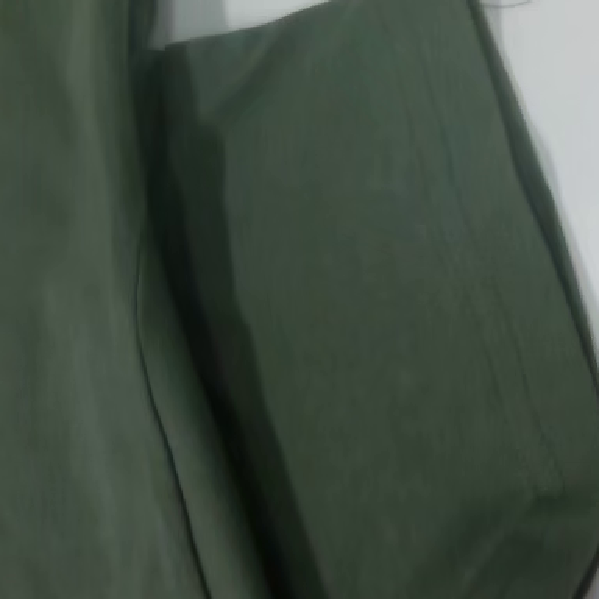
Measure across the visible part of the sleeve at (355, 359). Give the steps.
Real size ≈ 8.7 cm
Endpoints: (220, 408), (574, 282)
Size in the image = sqrt((574 - 220)^2 + (408 - 282)^2) = 376 px
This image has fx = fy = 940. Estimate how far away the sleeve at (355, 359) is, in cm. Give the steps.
Distance = focal length * real size / size in the image = 940 * 8.7 / 376 = 21.7 cm
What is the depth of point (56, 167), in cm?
26.9
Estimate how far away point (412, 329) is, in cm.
21.2
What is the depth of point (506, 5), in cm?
20.9
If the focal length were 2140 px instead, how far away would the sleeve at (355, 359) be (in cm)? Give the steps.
Distance = focal length * real size / size in the image = 2140 * 8.7 / 376 = 49.5 cm
